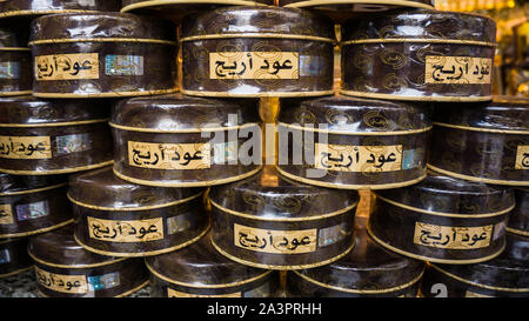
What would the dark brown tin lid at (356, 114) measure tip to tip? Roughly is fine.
The true length of the dark brown tin lid at (356, 114), not its pixel size, is 0.10m.
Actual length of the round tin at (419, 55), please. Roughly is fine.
The estimate for the length of the round tin at (419, 55) is 0.10m.
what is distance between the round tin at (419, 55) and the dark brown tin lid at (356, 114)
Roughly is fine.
The Euclidean distance from the round tin at (419, 55) to the dark brown tin lid at (356, 114) measures 0.06m.
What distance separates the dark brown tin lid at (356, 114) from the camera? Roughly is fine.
Measured from the camera, the dark brown tin lid at (356, 114) is 0.31m away.
